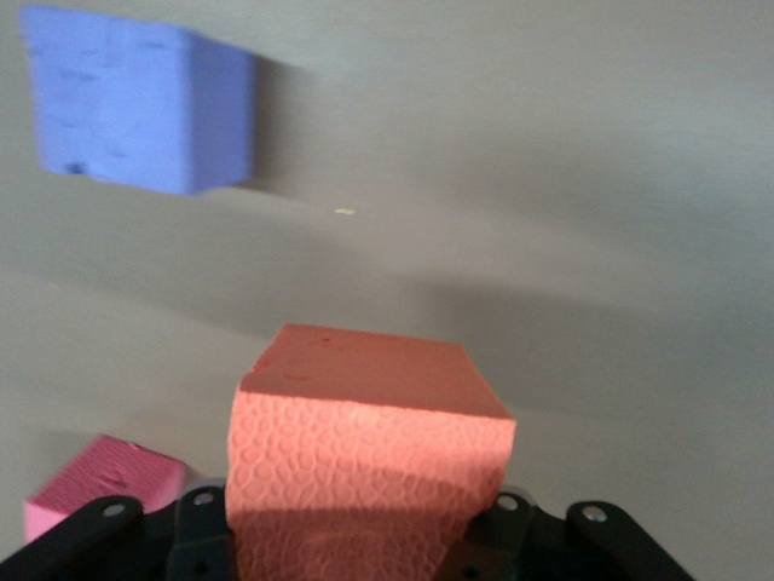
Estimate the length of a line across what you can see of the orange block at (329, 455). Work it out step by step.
Physical size ≈ 6.3 cm
Edges: (229, 450), (506, 464)
Size in the image = √((506 - 229)² + (464 - 450)²) = 277 px
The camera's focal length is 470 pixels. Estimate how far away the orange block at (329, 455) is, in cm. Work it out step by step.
Distance from the camera = focal length · physical size / size in the image = 470 · 6.3 / 277 = 10.7 cm
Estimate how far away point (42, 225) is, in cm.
26.0
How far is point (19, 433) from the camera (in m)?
0.320
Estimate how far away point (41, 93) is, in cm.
17.3
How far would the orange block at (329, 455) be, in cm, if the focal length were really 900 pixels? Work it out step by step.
Distance from the camera = focal length · physical size / size in the image = 900 · 6.3 / 277 = 20.5 cm
